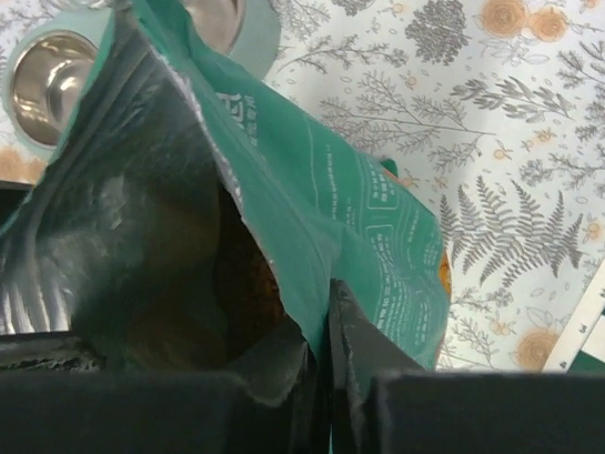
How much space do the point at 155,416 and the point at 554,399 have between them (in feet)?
0.09

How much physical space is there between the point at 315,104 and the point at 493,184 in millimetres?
189

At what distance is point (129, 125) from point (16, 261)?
0.05 metres

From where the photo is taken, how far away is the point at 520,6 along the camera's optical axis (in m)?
0.43

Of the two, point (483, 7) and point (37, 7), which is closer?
point (483, 7)

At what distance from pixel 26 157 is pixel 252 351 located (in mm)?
577

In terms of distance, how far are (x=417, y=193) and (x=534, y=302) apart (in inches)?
5.78

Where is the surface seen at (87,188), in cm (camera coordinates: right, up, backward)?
(-5.8, 1.0, -13.2)

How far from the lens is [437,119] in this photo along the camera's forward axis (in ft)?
1.48

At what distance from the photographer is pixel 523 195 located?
16.95 inches

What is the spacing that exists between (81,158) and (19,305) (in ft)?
0.14

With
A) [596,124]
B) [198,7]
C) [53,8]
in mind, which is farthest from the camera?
[53,8]

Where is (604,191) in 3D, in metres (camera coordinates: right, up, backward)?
(0.271, 0.032, -0.413)

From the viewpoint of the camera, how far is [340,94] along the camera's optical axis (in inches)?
18.63

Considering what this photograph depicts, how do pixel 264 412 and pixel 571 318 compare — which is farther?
pixel 571 318

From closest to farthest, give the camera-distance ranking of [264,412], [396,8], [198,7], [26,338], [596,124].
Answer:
1. [264,412]
2. [26,338]
3. [596,124]
4. [396,8]
5. [198,7]

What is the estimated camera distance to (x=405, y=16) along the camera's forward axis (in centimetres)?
45.6

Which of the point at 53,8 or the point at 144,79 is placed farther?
the point at 53,8

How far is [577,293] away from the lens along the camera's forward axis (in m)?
0.42

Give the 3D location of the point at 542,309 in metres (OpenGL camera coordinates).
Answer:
(0.221, -0.076, -0.427)

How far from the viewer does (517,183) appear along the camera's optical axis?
432mm

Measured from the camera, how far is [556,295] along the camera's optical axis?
0.42 meters

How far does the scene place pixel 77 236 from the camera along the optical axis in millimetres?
133
